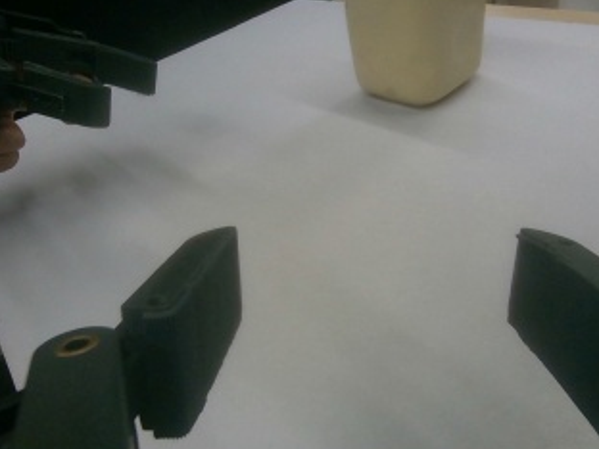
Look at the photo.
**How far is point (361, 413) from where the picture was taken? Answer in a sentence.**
Measured from the camera, point (361, 413) is 15.8 cm away.

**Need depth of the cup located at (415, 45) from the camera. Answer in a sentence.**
The depth of the cup located at (415, 45) is 27.9 cm.

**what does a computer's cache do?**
It keeps frequently used data close at hand so it can be accessed faster.

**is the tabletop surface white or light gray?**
yes, it is

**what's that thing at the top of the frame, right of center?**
a cream-colored container

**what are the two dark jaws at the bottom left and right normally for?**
They close together to grip and hold objects.

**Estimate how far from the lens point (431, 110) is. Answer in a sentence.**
The distance between the camera and point (431, 110) comes out to 31.2 cm.

